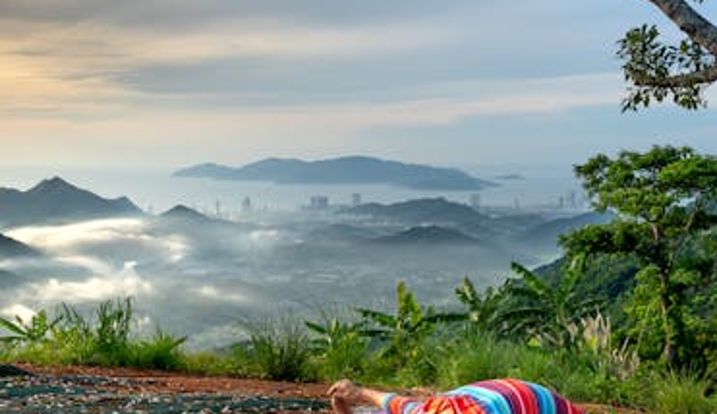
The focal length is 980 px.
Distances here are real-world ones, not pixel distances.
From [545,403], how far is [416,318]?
25.1 ft

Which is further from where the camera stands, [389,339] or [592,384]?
[389,339]

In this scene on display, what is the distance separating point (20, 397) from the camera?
7.23m

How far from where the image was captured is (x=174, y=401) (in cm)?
714

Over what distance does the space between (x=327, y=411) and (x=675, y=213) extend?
7.86 m

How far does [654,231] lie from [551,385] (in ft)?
18.9

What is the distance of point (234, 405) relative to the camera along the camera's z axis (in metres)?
6.98

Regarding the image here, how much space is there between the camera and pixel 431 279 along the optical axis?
14.2 m

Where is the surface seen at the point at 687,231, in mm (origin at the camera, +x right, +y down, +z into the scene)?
(4545, 337, 13478)

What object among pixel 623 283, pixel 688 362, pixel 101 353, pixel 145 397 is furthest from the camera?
pixel 623 283

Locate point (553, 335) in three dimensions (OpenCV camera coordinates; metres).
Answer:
(2.40, 1.58, 11.97)

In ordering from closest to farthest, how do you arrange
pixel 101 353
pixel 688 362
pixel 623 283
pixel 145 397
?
pixel 145 397 < pixel 101 353 < pixel 688 362 < pixel 623 283

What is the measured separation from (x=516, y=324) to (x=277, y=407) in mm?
6164

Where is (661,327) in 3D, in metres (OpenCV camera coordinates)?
(4.12, 1.64, 13.22)

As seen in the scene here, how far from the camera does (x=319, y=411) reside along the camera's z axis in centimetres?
719

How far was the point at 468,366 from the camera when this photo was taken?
29.8ft

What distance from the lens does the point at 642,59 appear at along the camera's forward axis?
10.4m

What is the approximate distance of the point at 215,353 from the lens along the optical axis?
1045 centimetres

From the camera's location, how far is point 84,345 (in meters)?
10.1

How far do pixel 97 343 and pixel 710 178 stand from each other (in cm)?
844

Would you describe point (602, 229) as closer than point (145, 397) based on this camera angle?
No

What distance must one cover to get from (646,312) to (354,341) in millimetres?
4683

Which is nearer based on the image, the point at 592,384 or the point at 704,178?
the point at 592,384
